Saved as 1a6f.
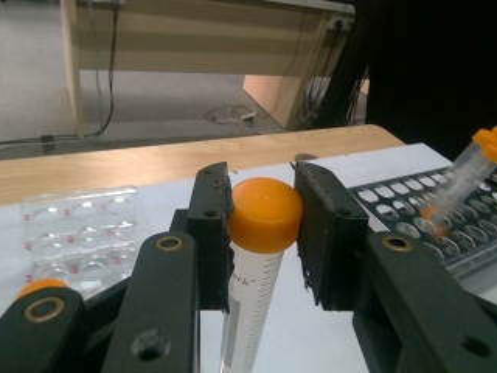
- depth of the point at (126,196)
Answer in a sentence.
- The depth is 0.8 feet.
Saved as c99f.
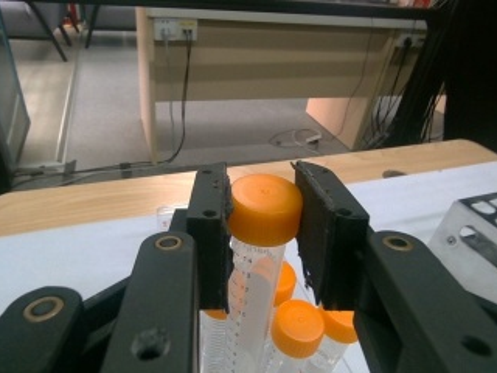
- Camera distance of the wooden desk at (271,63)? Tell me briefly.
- Somewhere near 5.0 feet.
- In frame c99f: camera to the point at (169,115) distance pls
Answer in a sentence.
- The camera is 5.7 feet from the point at (169,115).
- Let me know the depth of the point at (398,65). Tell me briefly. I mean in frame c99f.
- 5.7 feet from the camera.
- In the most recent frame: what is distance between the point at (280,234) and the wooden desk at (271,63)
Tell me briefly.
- Roughly 5.0 feet.
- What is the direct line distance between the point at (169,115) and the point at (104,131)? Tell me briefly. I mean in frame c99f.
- ~1.4 feet
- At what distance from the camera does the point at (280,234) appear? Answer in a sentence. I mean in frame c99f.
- The camera is 0.3 feet from the point at (280,234).
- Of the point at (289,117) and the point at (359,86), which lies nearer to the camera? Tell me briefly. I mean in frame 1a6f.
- Should be the point at (359,86).
